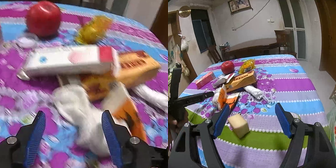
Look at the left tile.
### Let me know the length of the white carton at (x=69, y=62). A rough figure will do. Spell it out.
Thirteen centimetres

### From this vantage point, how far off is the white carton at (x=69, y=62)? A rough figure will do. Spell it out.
Eighteen centimetres

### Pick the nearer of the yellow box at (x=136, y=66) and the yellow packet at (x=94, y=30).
The yellow box

